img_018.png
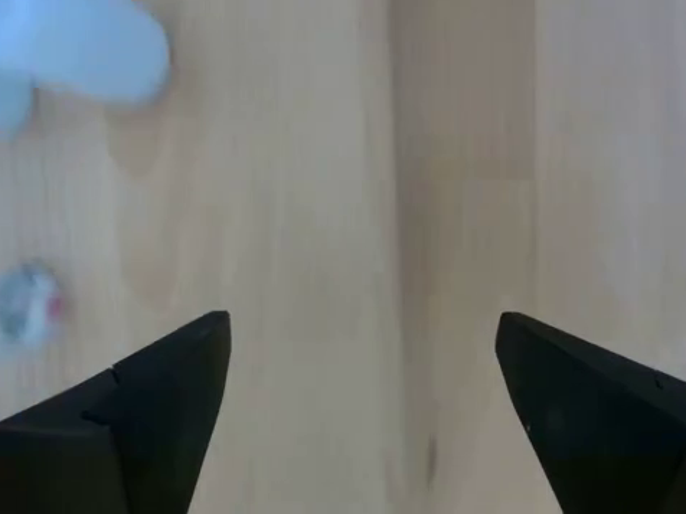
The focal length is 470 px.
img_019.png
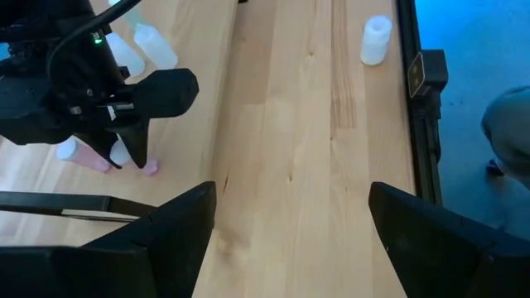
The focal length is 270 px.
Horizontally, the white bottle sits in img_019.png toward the right.
